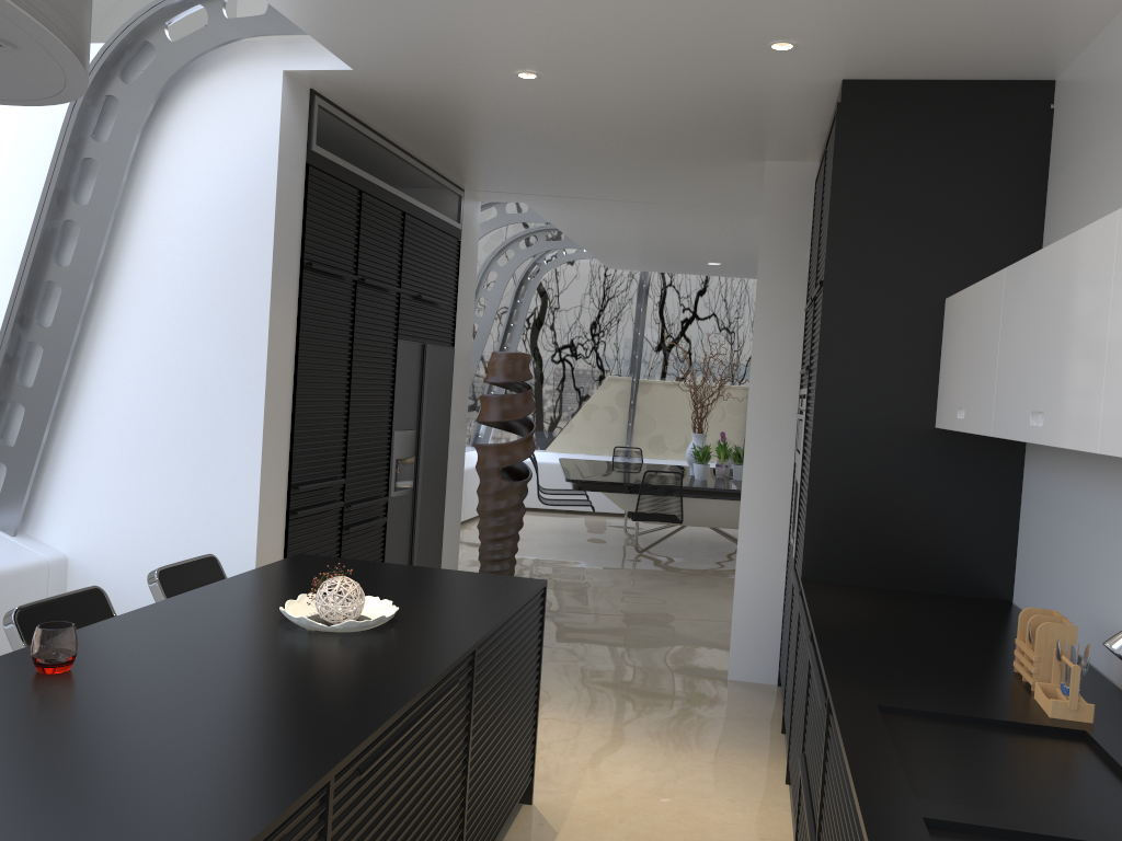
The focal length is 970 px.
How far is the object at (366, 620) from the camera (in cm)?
284.7
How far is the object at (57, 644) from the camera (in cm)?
224.1
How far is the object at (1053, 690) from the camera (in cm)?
244.6
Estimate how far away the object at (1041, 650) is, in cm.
268.4
